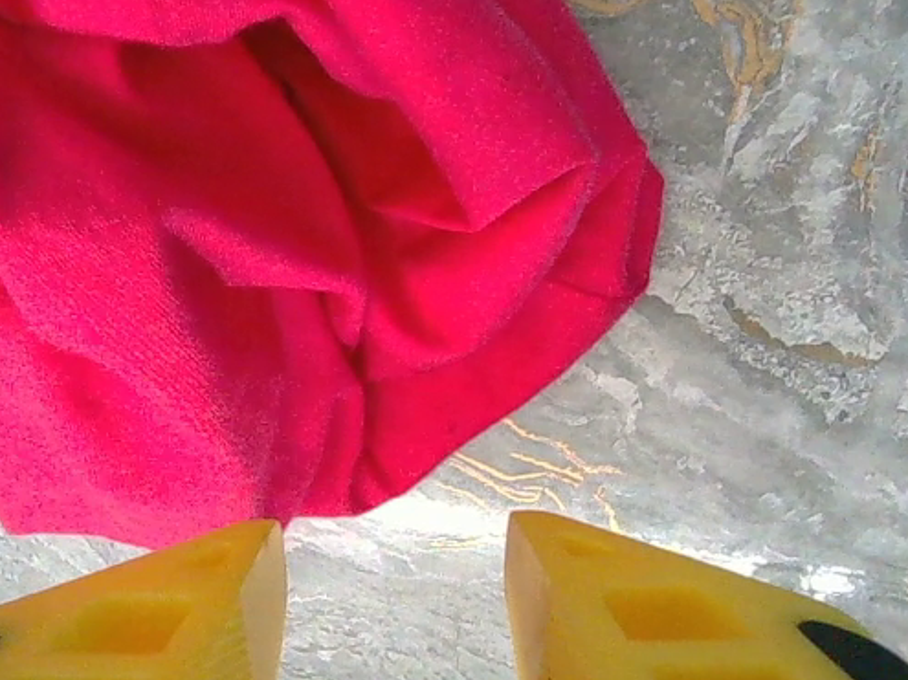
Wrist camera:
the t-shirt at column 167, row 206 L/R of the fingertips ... Left.
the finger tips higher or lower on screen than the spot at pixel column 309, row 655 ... Higher.
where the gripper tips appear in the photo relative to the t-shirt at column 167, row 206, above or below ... Below.
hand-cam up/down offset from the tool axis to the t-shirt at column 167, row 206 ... Up 0.031 m.
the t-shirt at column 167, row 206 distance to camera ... 0.122 m.
